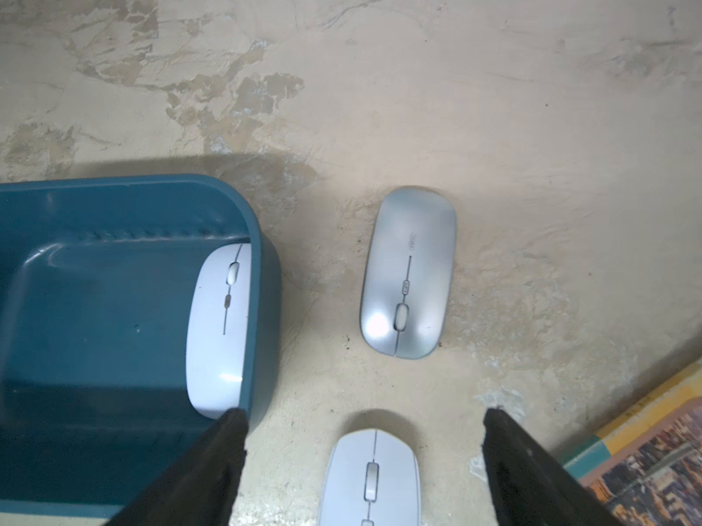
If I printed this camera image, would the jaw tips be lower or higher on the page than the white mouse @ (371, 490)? higher
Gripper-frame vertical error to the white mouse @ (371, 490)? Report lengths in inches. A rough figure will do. 4 inches down
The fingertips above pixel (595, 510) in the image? yes
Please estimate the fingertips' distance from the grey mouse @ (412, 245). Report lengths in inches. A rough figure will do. 5 inches
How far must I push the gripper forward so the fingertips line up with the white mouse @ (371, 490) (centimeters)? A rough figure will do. 3 centimeters
